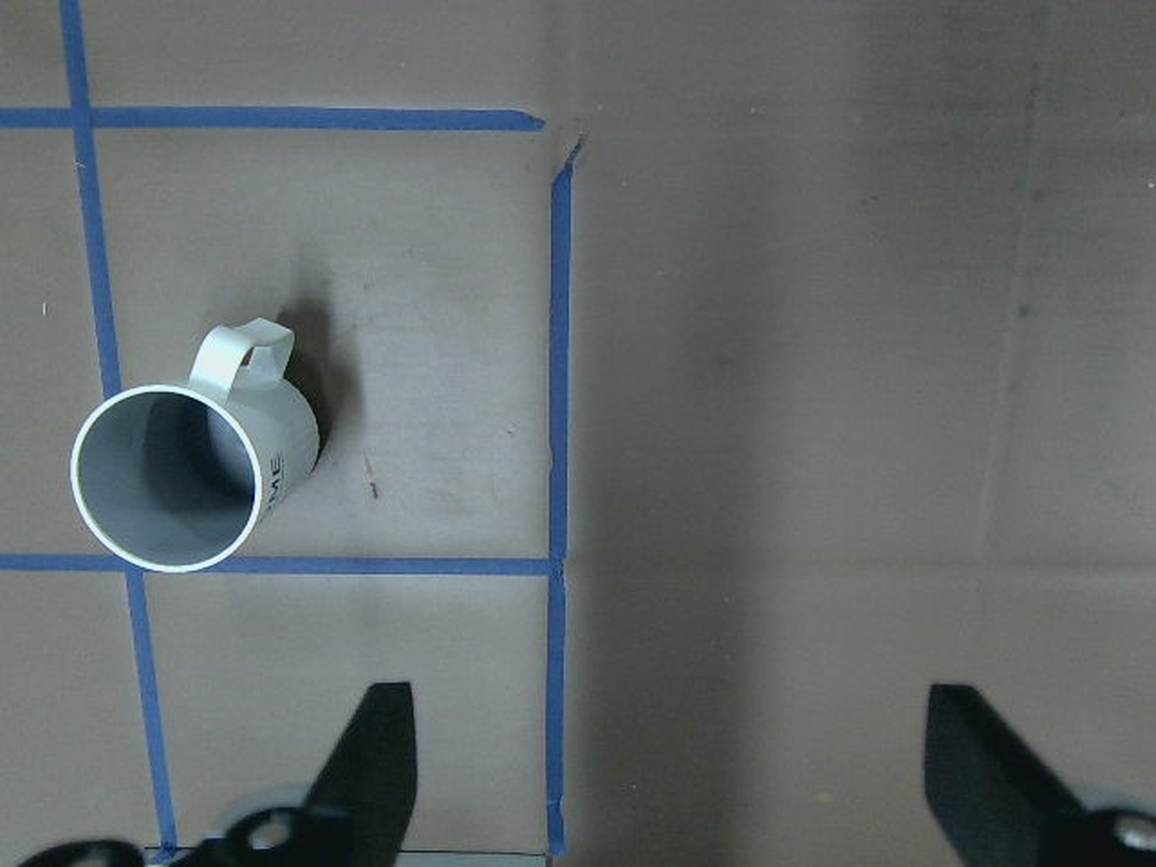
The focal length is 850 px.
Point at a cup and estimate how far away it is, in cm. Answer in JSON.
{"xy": [183, 468], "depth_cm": 44.6}
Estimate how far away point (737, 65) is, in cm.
41.5
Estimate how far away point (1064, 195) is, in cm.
43.1
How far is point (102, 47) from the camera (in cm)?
40.8
